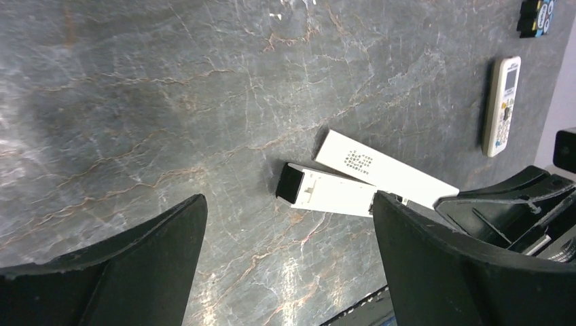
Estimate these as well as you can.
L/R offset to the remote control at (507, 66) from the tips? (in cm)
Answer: Around 27.1 cm to the right.
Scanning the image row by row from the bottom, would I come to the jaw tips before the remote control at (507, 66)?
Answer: Yes.
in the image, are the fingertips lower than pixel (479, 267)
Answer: No.
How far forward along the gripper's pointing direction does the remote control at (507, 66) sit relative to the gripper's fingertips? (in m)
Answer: About 0.242 m.
